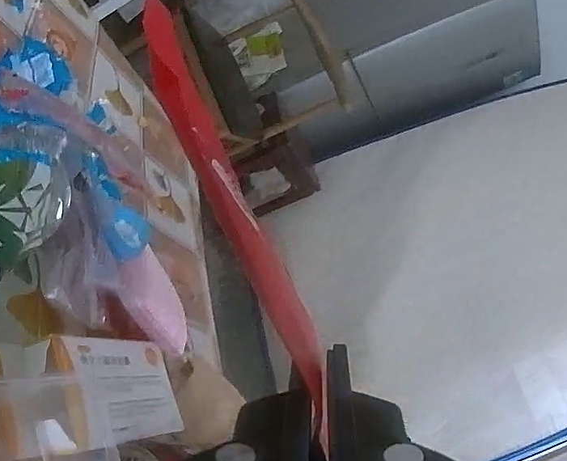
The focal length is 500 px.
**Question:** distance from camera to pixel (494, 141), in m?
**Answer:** 2.025m.

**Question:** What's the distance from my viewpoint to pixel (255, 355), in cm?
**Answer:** 178.9cm.

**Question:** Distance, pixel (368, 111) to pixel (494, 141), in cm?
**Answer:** 60.1cm.

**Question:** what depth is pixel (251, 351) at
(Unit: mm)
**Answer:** 1773mm.

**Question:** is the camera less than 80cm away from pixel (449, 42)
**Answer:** No.

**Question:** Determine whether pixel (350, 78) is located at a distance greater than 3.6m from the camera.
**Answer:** No.

